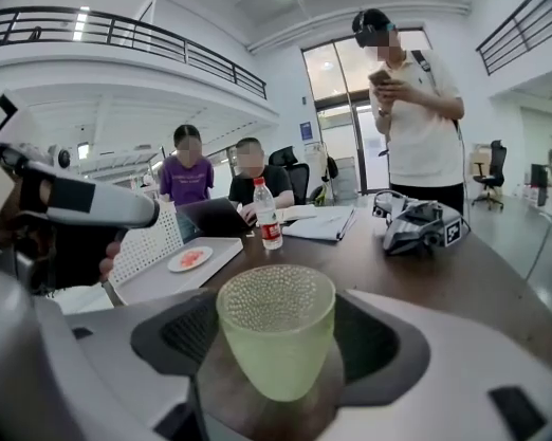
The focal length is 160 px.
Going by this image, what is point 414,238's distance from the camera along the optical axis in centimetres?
27.5

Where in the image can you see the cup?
[275, 345]

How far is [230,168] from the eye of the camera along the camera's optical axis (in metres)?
4.974

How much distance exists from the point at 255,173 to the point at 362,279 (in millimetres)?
868

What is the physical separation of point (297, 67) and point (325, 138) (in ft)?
6.739

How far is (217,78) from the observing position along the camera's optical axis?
6.509 feet

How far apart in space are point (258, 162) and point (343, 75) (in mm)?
4151

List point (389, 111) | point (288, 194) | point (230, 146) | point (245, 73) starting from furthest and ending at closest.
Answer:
point (230, 146), point (245, 73), point (288, 194), point (389, 111)

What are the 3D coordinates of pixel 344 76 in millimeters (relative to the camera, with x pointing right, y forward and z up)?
(1695, 2895, 3533)

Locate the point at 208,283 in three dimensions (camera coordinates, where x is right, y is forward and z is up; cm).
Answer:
(-17.3, 38.4, -16.6)

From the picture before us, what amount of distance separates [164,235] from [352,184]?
3.942 m

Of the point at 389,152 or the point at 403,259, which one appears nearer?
the point at 403,259

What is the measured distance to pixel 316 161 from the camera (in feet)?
10.956

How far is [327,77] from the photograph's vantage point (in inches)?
120.89

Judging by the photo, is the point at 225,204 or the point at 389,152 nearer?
the point at 225,204

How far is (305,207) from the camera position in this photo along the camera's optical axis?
2.703 feet

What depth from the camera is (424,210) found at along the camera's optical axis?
0.948 ft

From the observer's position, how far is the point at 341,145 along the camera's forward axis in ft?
11.781
